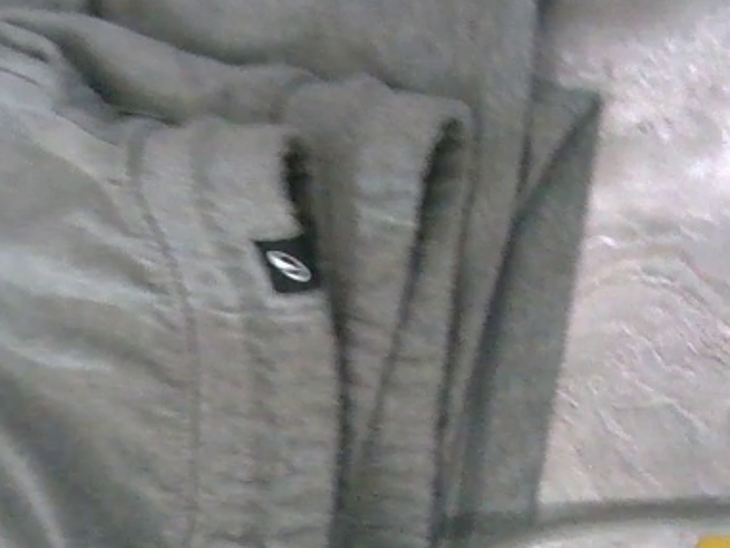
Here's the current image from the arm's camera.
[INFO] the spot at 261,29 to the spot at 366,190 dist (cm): 7.7
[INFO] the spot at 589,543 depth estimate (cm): 19.8
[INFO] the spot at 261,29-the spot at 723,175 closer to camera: spot at 723,175
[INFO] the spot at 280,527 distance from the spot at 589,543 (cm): 8.1
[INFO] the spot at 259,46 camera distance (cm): 23.3
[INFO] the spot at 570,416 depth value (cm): 20.0
